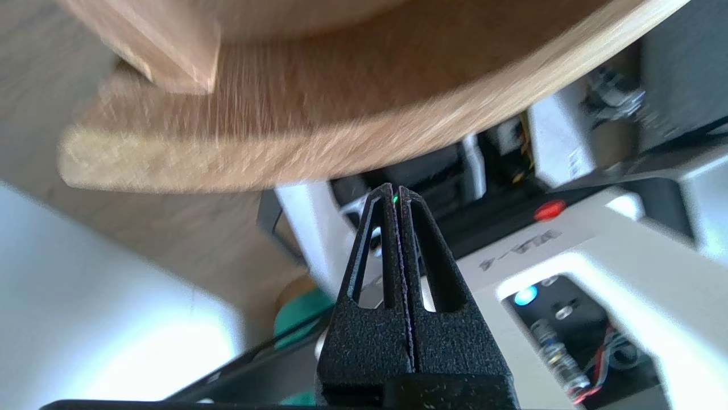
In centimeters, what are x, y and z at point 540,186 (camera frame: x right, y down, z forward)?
(18.3, -2.5, 38.3)

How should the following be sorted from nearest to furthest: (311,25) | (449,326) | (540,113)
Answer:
1. (449,326)
2. (311,25)
3. (540,113)

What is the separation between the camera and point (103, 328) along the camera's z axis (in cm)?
72.3

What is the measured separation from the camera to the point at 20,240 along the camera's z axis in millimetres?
696

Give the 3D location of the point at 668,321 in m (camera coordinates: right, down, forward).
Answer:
(0.156, 0.057, 0.188)

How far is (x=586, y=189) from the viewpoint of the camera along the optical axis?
12.83 inches

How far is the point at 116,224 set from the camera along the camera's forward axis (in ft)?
2.735

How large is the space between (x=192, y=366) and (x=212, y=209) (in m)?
0.372

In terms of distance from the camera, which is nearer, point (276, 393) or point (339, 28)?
point (339, 28)

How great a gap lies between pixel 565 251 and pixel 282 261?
0.856 metres

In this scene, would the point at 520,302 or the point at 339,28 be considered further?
the point at 520,302

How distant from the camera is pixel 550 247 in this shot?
280 mm

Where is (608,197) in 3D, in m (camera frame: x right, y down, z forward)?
(0.198, -0.010, 0.298)

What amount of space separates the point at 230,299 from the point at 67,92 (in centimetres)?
64.5

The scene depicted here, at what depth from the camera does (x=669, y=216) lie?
28.5cm

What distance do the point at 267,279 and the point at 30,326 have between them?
52.2cm

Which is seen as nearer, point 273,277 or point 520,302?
point 520,302

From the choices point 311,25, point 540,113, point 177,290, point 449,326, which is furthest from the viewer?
point 177,290

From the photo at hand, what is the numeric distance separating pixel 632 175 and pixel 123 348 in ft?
2.908

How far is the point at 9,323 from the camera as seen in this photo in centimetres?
60.4

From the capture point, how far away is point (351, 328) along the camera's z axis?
0.081 meters

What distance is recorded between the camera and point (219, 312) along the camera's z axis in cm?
103.2

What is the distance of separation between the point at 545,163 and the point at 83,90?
850mm
